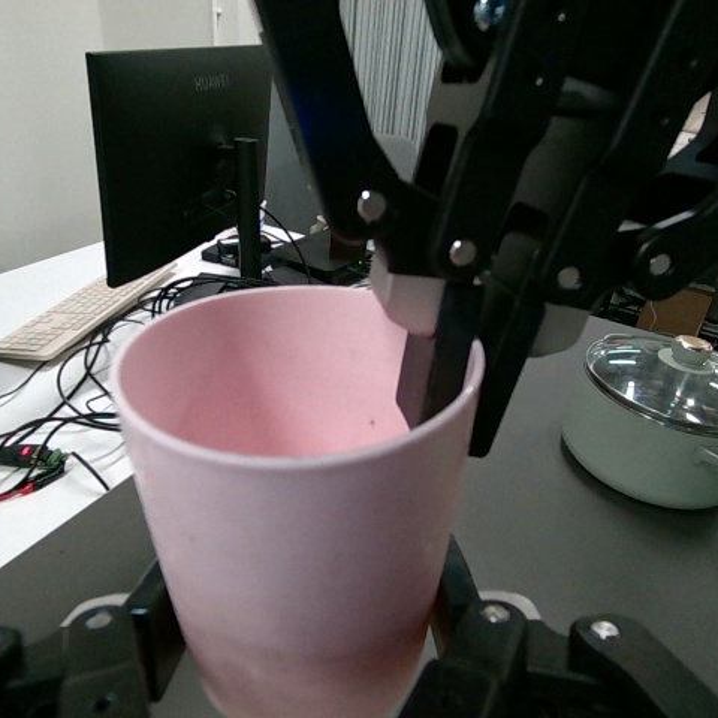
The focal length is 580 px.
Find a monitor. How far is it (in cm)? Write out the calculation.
Position in the image: (178, 115)
Opposite edges: (177, 50), (189, 248)
Span in the image = √((189 − 177)² + (248 − 50)²) = 198 px
Physical span ≈ 30.9 cm
Distance = focal length × physical span ÷ span in the image = 580 × 30.9 ÷ 198 = 90.5 cm
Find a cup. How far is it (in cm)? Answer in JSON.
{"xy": [302, 512], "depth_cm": 8.2}
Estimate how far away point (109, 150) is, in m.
0.761
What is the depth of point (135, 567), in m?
0.611
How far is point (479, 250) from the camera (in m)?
0.110
